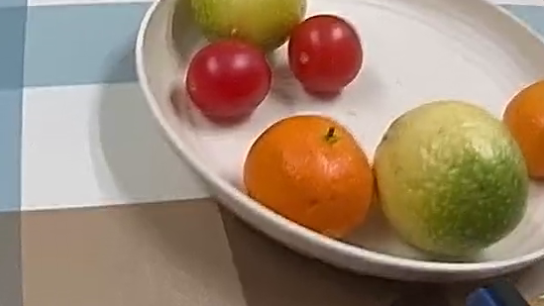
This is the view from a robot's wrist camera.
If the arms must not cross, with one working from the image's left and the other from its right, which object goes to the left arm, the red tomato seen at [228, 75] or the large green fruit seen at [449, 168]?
the red tomato
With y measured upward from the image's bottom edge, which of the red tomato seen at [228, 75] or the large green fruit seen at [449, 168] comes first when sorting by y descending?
the red tomato
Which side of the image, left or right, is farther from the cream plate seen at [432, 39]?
left
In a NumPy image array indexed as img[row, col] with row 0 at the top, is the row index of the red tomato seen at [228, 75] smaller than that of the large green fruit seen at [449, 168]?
yes
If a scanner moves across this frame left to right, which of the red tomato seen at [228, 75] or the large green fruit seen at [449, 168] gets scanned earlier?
the red tomato
